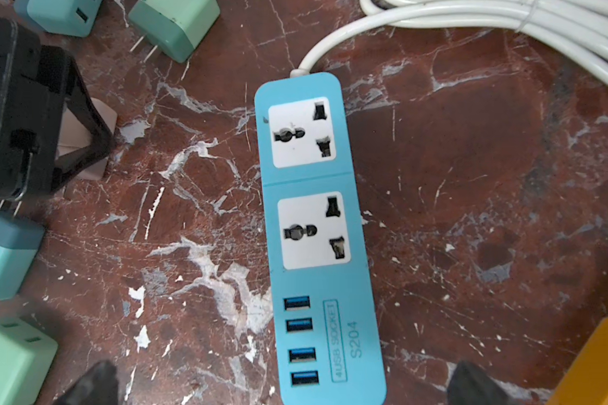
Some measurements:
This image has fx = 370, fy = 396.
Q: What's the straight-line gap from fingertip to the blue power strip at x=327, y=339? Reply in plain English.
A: 8.6 cm away.
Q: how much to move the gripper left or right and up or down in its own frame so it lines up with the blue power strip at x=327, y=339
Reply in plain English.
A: Shift 2.1 cm right and 5.8 cm down.
